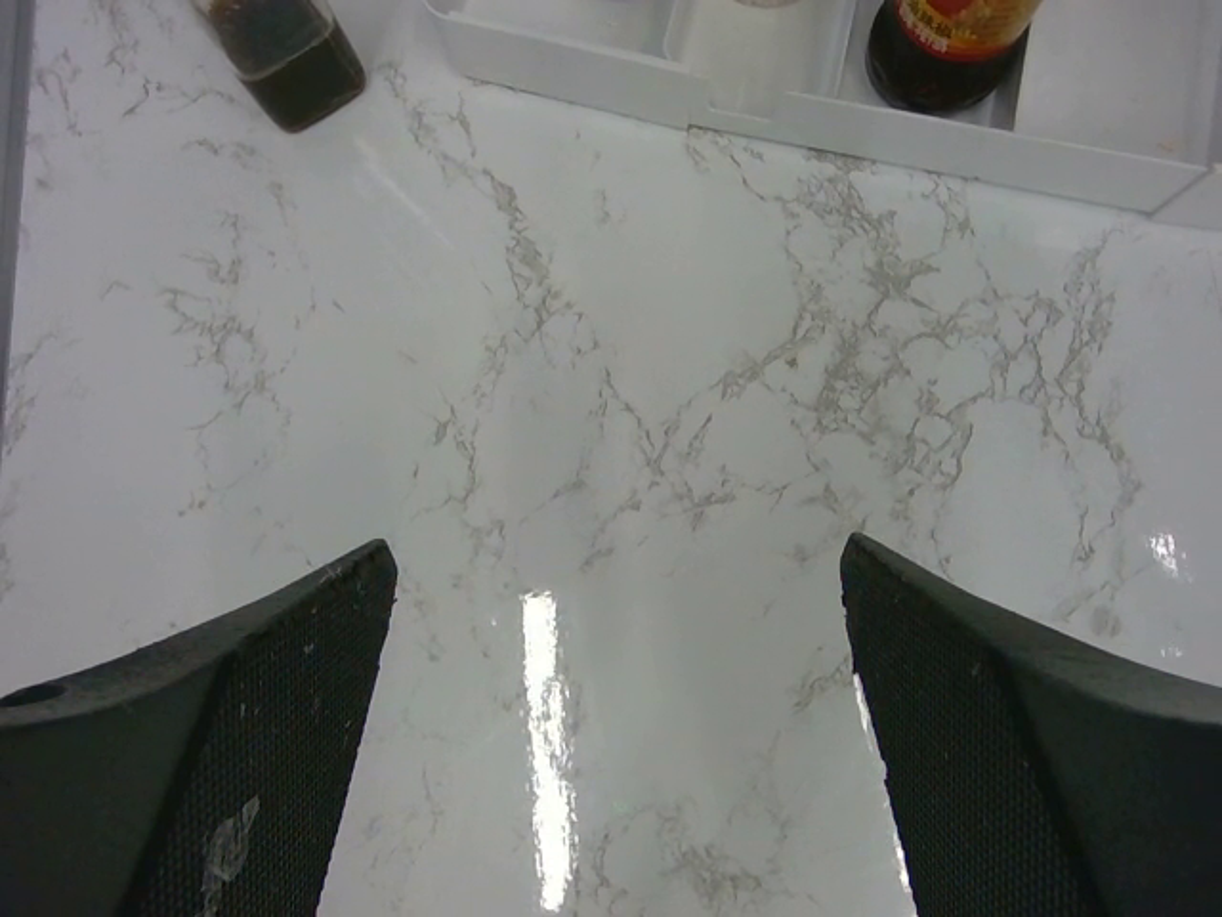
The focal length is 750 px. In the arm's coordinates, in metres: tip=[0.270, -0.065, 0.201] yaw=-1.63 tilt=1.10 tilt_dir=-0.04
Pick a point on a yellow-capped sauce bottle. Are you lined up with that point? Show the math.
Yellow-capped sauce bottle: pixel (940, 56)
Going straight down, the gripper lands at: (638, 595)
Gap right in the image ≈ 0.134 m
Gap up in the image ≈ 0.225 m
Image right, in the arm's axes = (cos(yaw), sin(yaw)) = (cos(-1.63), sin(-1.63)) = (-0.059, -0.998)
Image up, in the arm's axes = (-sin(yaw), cos(yaw)) = (0.998, -0.059)
Move = gap right · image right + gap up · image up = 0.134 · (-0.059, -0.998) + 0.225 · (0.998, -0.059) = (0.217, -0.147) m
New position = tip + move = (0.270, -0.065) + (0.217, -0.147) = (0.487, -0.212) m
Distance to move = √(0.217² + (-0.147)²) = 0.262 m
Lined up (within 0.02 m)? 0.262 ≥ 0.02, so no
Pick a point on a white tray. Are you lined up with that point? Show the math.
White tray: pixel (1104, 119)
Going straight down, the gripper lands at: (638, 595)
Gap right in the image ≈ 0.228 m
Gap up in the image ≈ 0.224 m
Image right, in the arm's axes = (cos(yaw), sin(yaw)) = (cos(-1.63), sin(-1.63)) = (-0.059, -0.998)
Image up, in the arm's axes = (-sin(yaw), cos(yaw)) = (0.998, -0.059)
Move = gap right · image right + gap up · image up = 0.228 · (-0.059, -0.998) + 0.224 · (0.998, -0.059) = (0.210, -0.241) m
New position = tip + move = (0.270, -0.065) + (0.210, -0.241) = (0.480, -0.306) m
Distance to move = √(0.210² + (-0.241)²) = 0.320 m
Lined up (within 0.02 m)? 0.320 ≥ 0.02, so no
